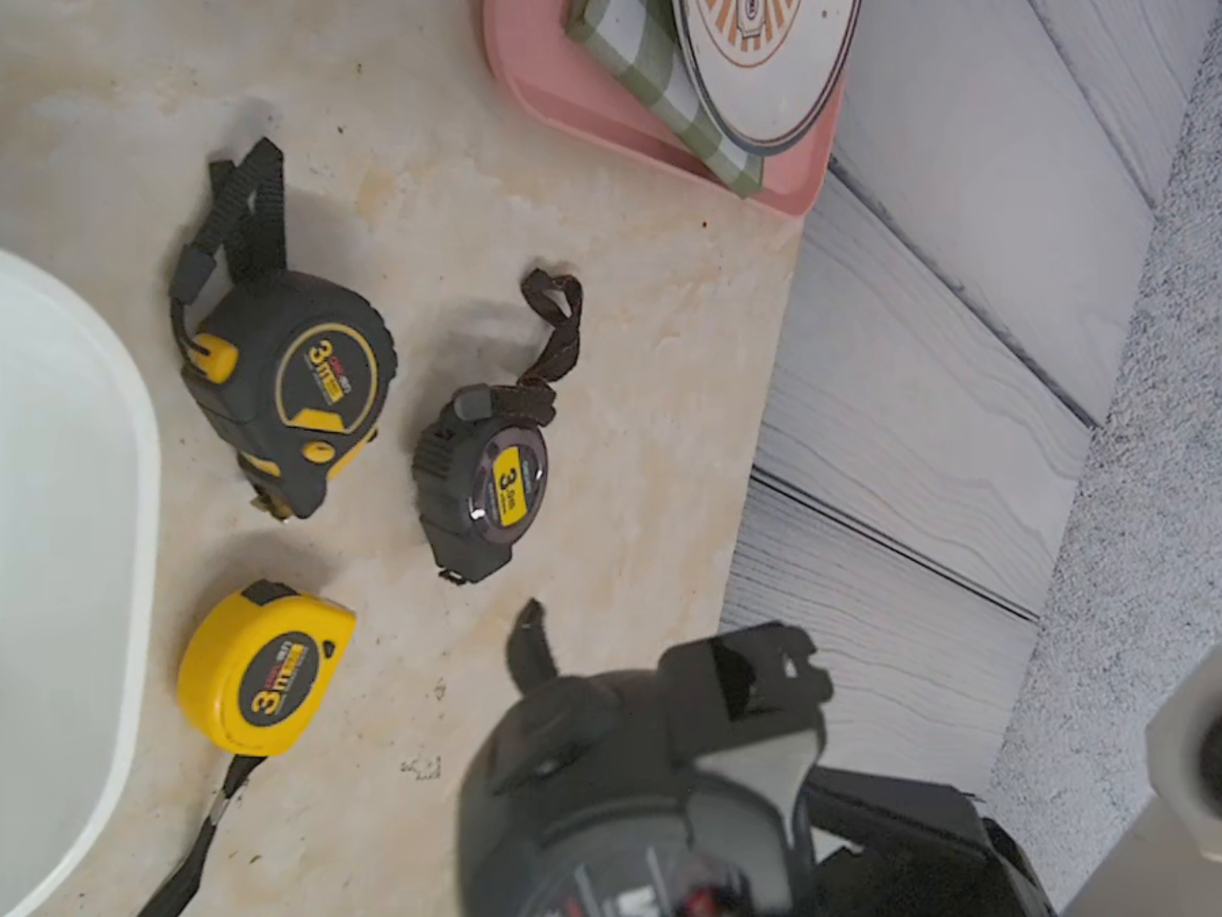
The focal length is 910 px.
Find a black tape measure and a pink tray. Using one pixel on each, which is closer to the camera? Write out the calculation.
Black tape measure: at (292, 349), depth ~ 29.1 cm
Pink tray: at (554, 83), depth ~ 37.9 cm
Compare the depths: 29.1 < 37.9
Answer: black tape measure
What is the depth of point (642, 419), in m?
0.525
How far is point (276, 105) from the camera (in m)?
0.297
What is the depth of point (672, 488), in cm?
57.5
